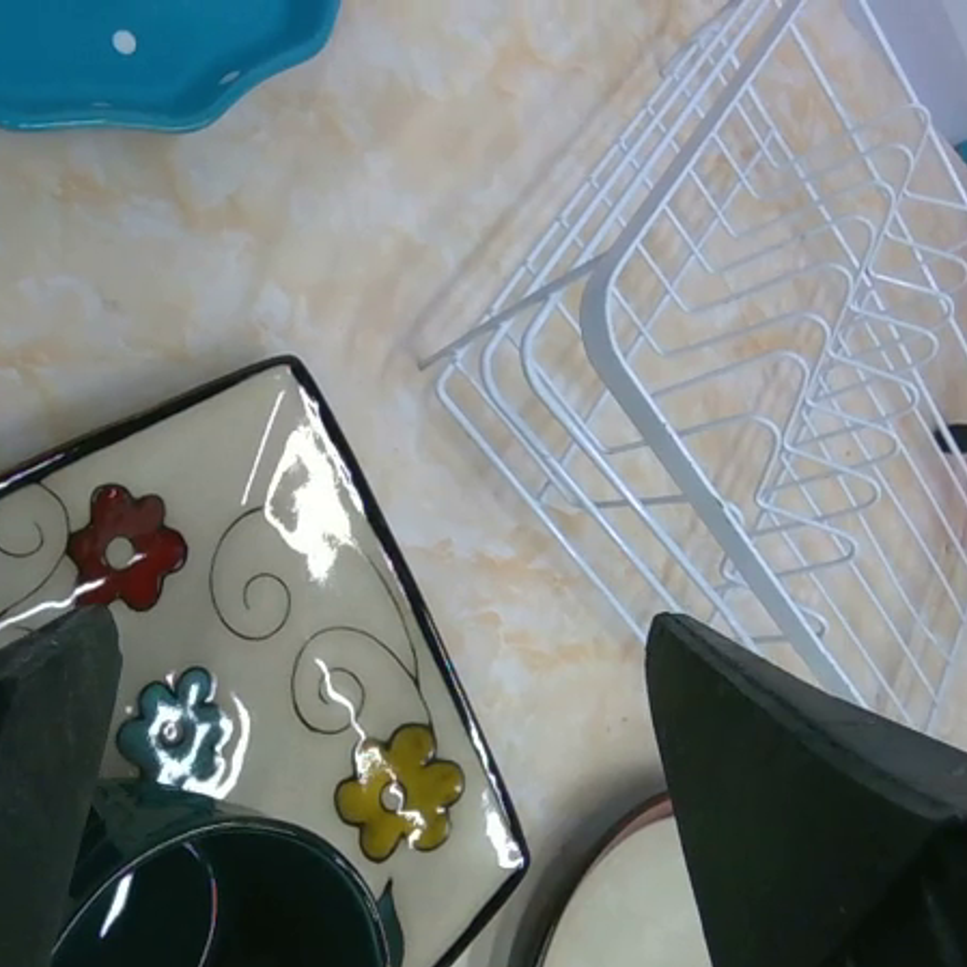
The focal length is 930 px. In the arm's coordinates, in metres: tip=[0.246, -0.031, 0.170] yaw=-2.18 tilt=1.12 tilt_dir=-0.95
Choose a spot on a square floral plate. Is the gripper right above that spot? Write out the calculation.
Square floral plate: pixel (197, 522)
Where the gripper would land: (74, 642)
Error right in the image: about 0.032 m
Error up in the image: about 0.037 m
Image right, in the arm's axes = (cos(yaw), sin(yaw)) = (cos(-2.18), sin(-2.18)) = (-0.572, -0.820)
Image up, in the arm's axes = (-sin(yaw), cos(yaw)) = (0.820, -0.572)
Move = error right * image right + error up * image up = 0.032 * (-0.572, -0.820) + 0.037 * (0.820, -0.572) = (0.012, -0.047) m
Target = tip + move = (0.246, -0.031) + (0.012, -0.047) = (0.258, -0.078) m
Distance to move = sqrt(0.012^2 + (-0.047)^2) = 0.049 m
Lined up (within 0.02 m)? 0.049 >= 0.02, so no
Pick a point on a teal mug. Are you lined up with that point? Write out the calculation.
Teal mug: pixel (222, 937)
Where the gripper would land: (74, 642)
Error right in the image: about 0.034 m
Error up in the image: about -0.082 m
Image right, in the arm's axes = (cos(yaw), sin(yaw)) = (cos(-2.18), sin(-2.18)) = (-0.572, -0.820)
Image up, in the arm's axes = (-sin(yaw), cos(yaw)) = (0.820, -0.572)
Move = error right * image right + error up * image up = 0.034 * (-0.572, -0.820) + (-0.082) * (0.820, -0.572) = (-0.087, 0.019) m
Target = tip + move = (0.246, -0.031) + (-0.087, 0.019) = (0.159, -0.012) m
Distance to move = sqrt((-0.087)^2 + 0.019^2) = 0.089 m
Lined up (within 0.02 m)? 0.089 >= 0.02, so no
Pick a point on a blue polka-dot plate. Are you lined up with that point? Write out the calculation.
Blue polka-dot plate: pixel (39, 63)
Where the gripper would land: (74, 642)
Error right in the image: about -0.026 m
Error up in the image: about 0.162 m
Image right, in the arm's axes = (cos(yaw), sin(yaw)) = (cos(-2.18), sin(-2.18)) = (-0.572, -0.820)
Image up, in the arm's axes = (-sin(yaw), cos(yaw)) = (0.820, -0.572)
Move = error right * image right + error up * image up = -0.026 * (-0.572, -0.820) + 0.162 * (0.820, -0.572) = (0.148, -0.071) m
Target = tip + move = (0.246, -0.031) + (0.148, -0.071) = (0.394, -0.102) m
Distance to move = sqrt(0.148^2 + (-0.071)^2) = 0.164 m
Lined up (within 0.02 m)? 0.164 >= 0.02, so no
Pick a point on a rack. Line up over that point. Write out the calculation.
Rack: pixel (718, 365)
Where the gripper would land: (74, 642)
Error right in the image: about 0.316 m
Error up in the image: about 0.140 m
Image right, in the arm's axes = (cos(yaw), sin(yaw)) = (cos(-2.18), sin(-2.18)) = (-0.572, -0.820)
Image up, in the arm's axes = (-sin(yaw), cos(yaw)) = (0.820, -0.572)
Move = error right * image right + error up * image up = 0.316 * (-0.572, -0.820) + 0.140 * (0.820, -0.572) = (-0.066, -0.339) m
Target = tip + move = (0.246, -0.031) + (-0.066, -0.339) = (0.180, -0.370) m
Distance to move = sqrt((-0.066)^2 + (-0.339)^2) = 0.345 m
Lined up before the move (within 0.02 m)? 0.345 >= 0.02, so no
